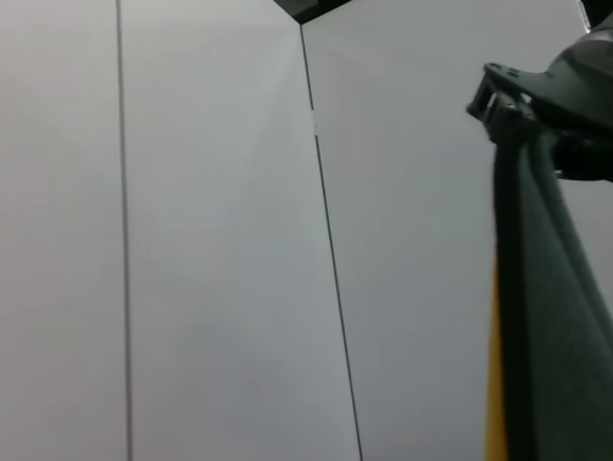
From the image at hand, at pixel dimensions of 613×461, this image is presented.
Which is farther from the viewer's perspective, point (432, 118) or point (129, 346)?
point (432, 118)

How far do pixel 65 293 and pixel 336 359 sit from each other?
42.1cm

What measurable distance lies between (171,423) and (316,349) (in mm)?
280

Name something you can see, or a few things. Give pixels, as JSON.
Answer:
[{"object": "towel", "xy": [574, 392]}]

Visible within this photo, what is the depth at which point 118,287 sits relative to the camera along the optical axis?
645 millimetres

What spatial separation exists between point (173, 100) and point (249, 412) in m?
0.34

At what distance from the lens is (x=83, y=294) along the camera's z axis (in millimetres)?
609

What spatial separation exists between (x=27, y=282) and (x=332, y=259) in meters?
0.50

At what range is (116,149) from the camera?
0.70m

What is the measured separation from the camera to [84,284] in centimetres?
61.2

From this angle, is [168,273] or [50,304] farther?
[168,273]

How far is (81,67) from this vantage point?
27.20 inches

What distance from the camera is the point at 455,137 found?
96.7cm

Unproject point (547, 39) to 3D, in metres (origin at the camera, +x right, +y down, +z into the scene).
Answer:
(0.305, -0.242, 0.943)

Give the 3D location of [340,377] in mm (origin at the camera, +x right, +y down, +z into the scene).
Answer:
(42, 183, 923)

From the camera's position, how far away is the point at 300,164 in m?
1.01

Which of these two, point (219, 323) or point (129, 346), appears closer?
point (129, 346)

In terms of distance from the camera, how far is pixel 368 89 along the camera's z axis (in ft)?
3.48
